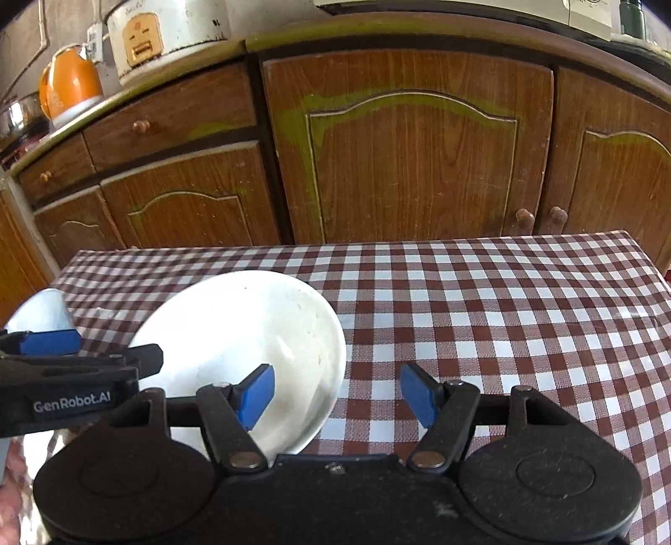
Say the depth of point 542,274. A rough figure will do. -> approx. 27 cm
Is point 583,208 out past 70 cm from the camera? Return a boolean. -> false
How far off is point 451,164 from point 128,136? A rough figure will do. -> approx. 51 cm
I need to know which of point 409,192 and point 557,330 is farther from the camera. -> point 409,192
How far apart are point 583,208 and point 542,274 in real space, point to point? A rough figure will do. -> approx. 21 cm
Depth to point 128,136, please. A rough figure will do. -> approx. 39 cm
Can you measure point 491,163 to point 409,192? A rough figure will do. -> approx. 12 cm
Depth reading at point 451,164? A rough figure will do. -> approx. 36 cm
